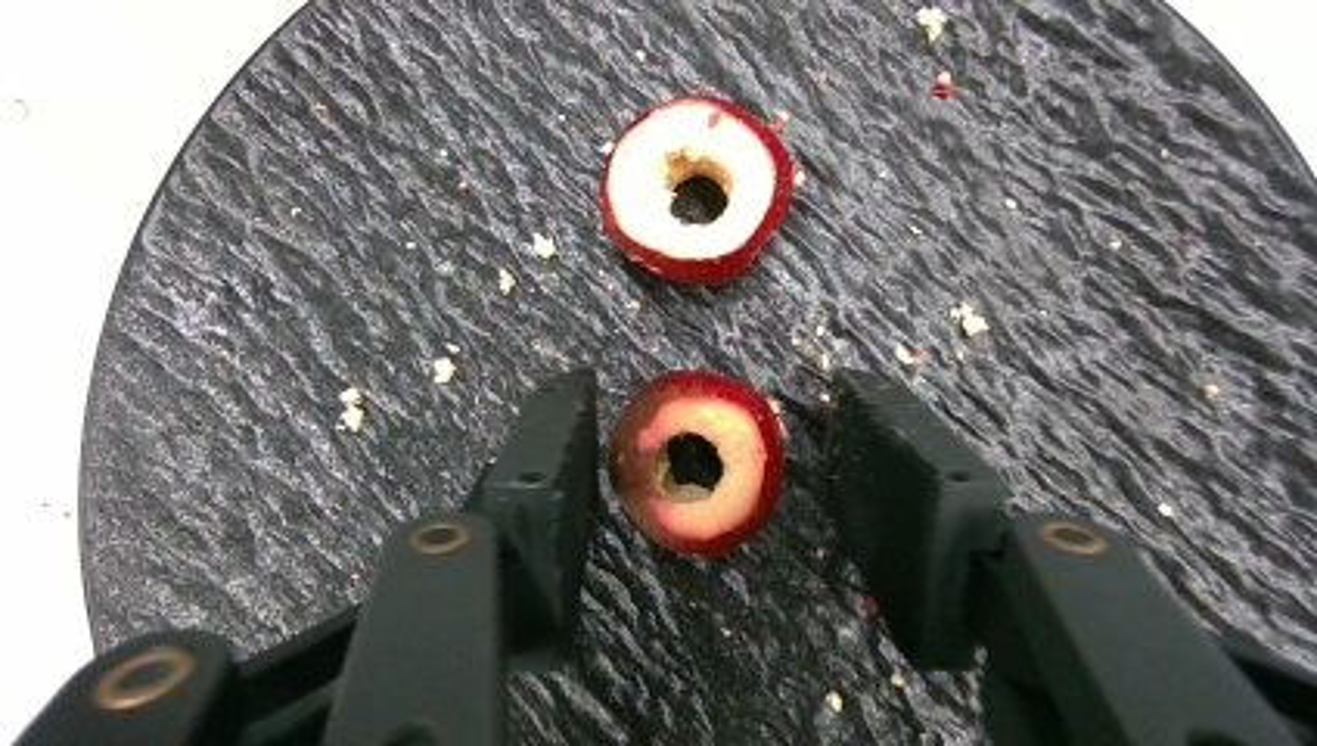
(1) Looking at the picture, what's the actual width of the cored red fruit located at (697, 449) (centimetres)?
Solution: 2.6 centimetres.
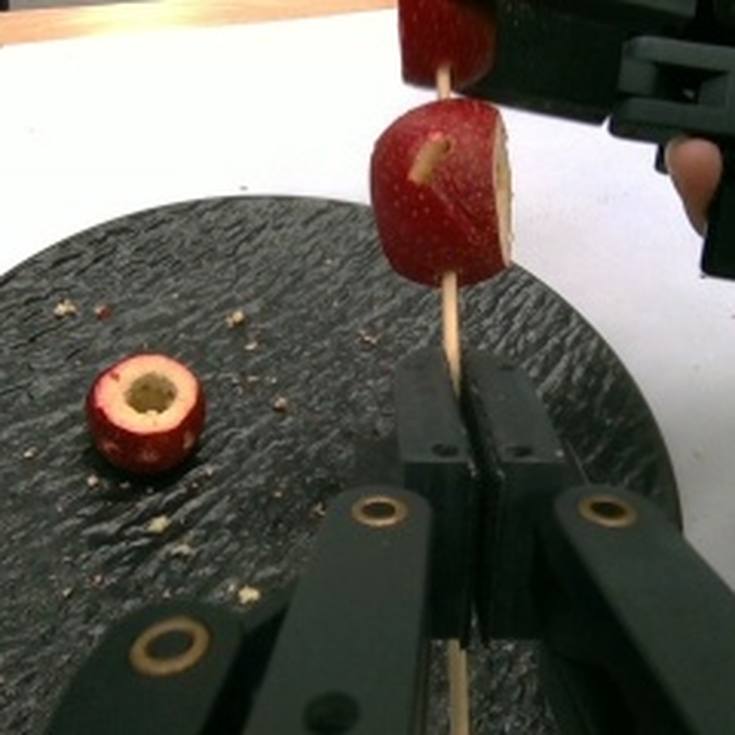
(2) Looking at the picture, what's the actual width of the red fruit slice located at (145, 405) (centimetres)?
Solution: 2.8 centimetres.
